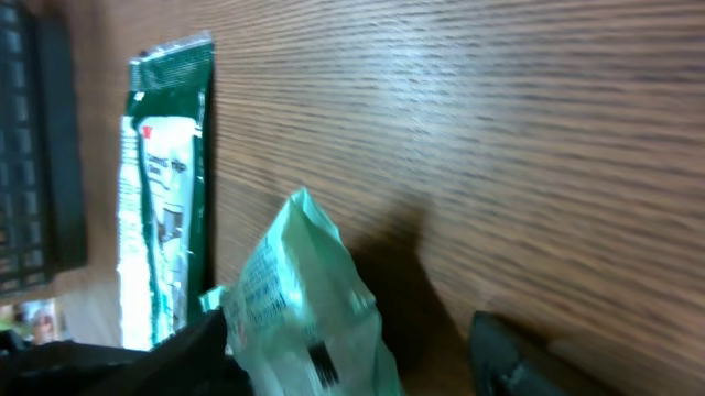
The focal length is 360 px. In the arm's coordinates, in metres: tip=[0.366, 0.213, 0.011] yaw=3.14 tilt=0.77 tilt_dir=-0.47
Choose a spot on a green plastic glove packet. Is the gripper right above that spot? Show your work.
Green plastic glove packet: at (302, 314)
Going straight down, the gripper lands at: (348, 328)
Gap right in the picture ≈ -0.009 m
Gap up in the picture ≈ 0.004 m
Picture right, in the arm's axes = (cos(yaw), sin(yaw)) = (cos(3.14), sin(3.14)) = (-1.000, 0.002)
Picture up, in the arm's axes = (-sin(yaw), cos(yaw)) = (-0.002, -1.000)
Move = gap right × picture right + gap up × picture up = -0.009 × (-1.000, 0.002) + 0.004 × (-0.002, -1.000) = (0.009, -0.004) m
New position = tip + move = (0.366, 0.213) + (0.009, -0.004) = (0.375, 0.209) m
Length of the move = √(0.009² + (-0.004)²) = 0.010 m
Lined up (within 0.02 m)? 0.010 < 0.02, so yes
